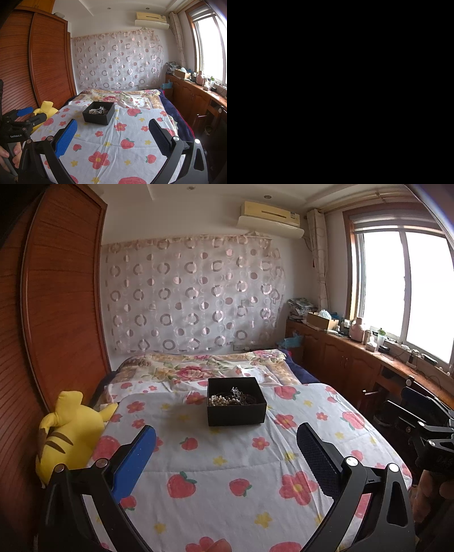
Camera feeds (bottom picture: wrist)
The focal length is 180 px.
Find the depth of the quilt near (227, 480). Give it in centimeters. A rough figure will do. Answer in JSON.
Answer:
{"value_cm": 25}
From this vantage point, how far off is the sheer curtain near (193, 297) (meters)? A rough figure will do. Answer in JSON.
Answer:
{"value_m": 1.90}
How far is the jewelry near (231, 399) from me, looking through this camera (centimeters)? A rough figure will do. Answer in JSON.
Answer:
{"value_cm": 40}
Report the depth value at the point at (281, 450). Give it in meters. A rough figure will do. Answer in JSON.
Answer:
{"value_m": 0.31}
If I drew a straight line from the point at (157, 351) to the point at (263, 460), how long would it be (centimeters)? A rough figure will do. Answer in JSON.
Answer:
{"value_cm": 209}
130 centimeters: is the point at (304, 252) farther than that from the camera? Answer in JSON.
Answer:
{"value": true}
